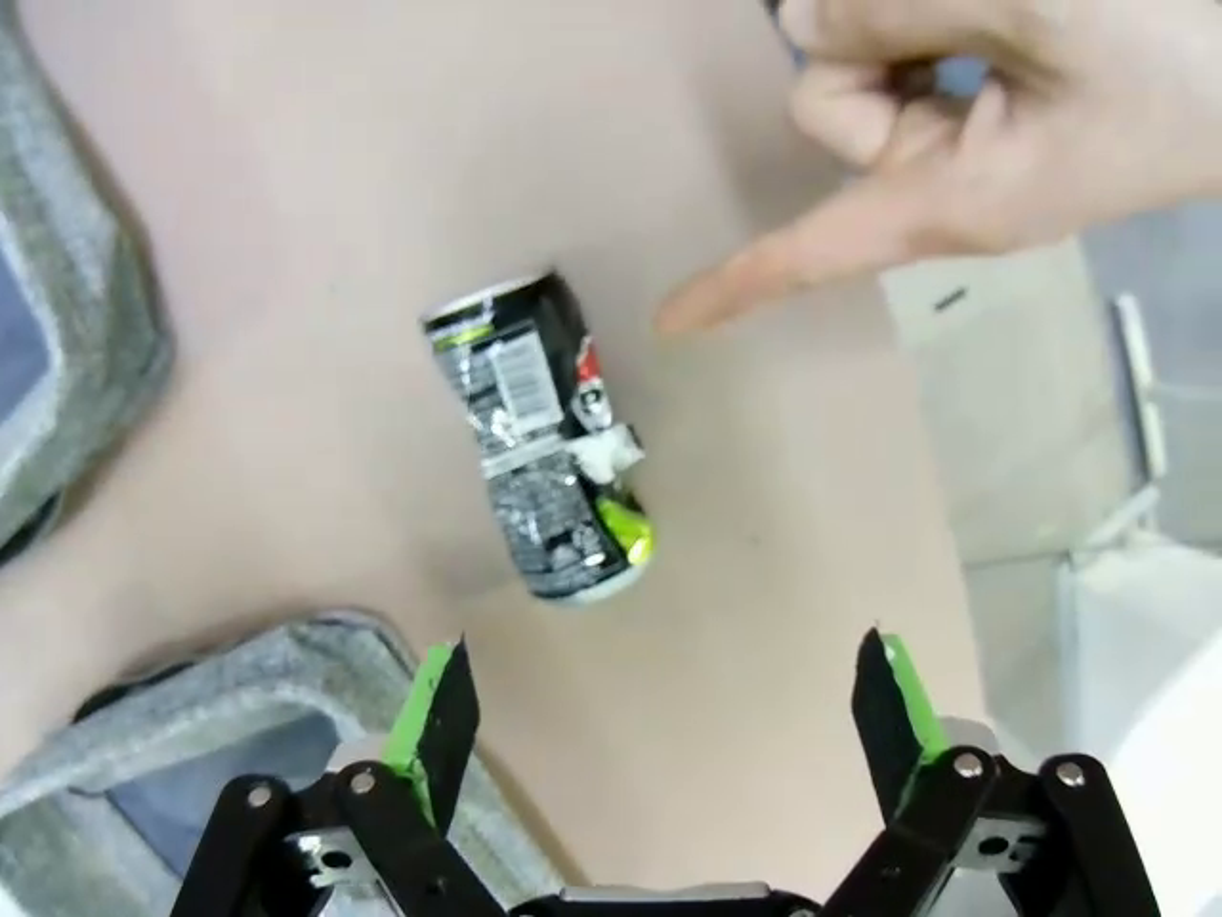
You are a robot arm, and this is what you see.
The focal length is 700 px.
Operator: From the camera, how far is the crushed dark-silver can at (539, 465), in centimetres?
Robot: 22.6 centimetres.
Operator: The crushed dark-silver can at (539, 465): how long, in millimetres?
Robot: 108 millimetres.
